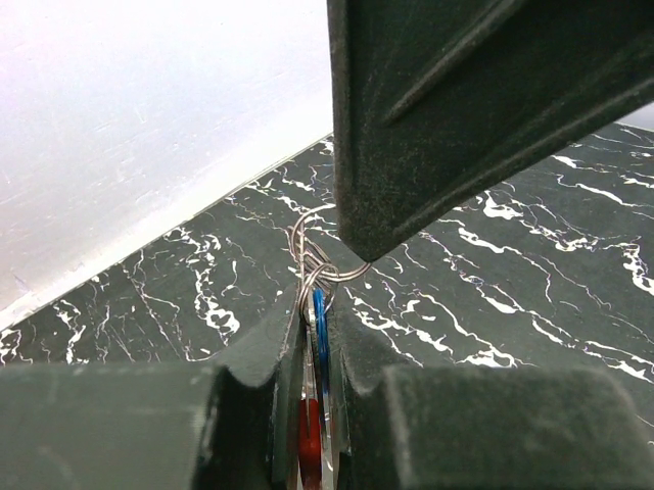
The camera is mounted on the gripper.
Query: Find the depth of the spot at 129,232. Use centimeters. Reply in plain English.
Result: The range from the camera to the spot at 129,232 is 51.1 cm.
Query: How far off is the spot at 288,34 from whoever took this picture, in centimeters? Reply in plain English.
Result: The estimated depth of the spot at 288,34 from the camera is 54.1 cm.
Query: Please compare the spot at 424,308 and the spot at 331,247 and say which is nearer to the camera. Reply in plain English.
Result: The spot at 424,308 and the spot at 331,247 differ in depth, and the closer of them is the spot at 424,308.
